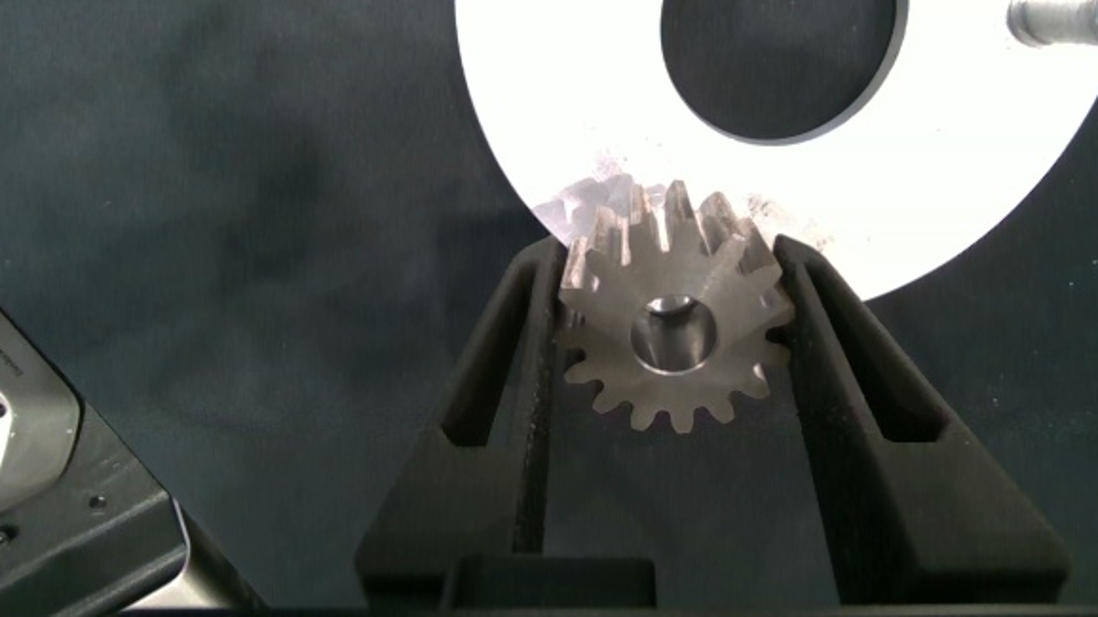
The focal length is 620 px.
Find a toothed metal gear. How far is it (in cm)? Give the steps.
Location: (669, 331)
Edges: (562, 299), (791, 315)
Span in the image = √((791 − 562)² + (315 − 299)²) = 230 px
Actual span ≈ 3.9 cm
Depth = focal length × actual span ÷ span in the image = 620 × 3.9 ÷ 230 = 10.5 cm
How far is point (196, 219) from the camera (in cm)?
16.4
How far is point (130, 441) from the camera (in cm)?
19.9
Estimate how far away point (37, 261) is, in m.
0.173
